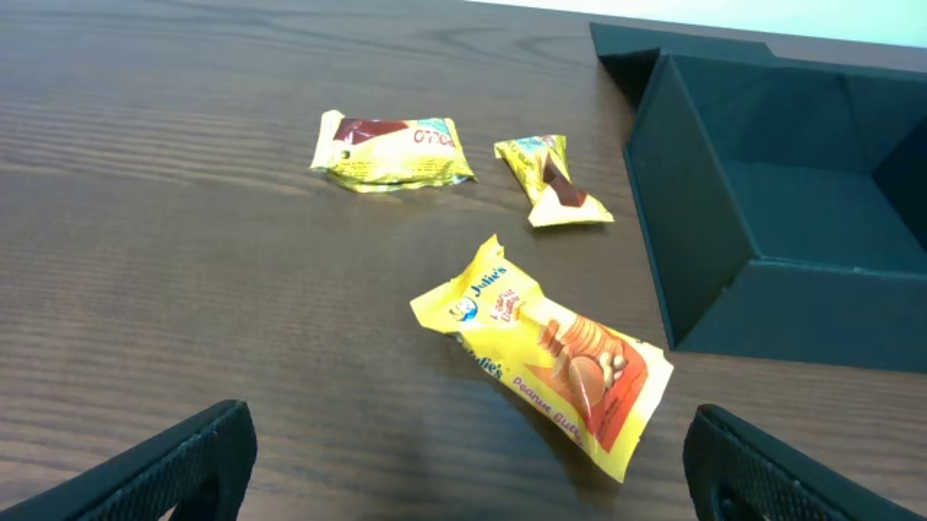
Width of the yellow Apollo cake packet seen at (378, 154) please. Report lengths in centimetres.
Around 4.6 cm across.
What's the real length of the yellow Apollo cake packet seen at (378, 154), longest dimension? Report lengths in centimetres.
around 9.5 cm
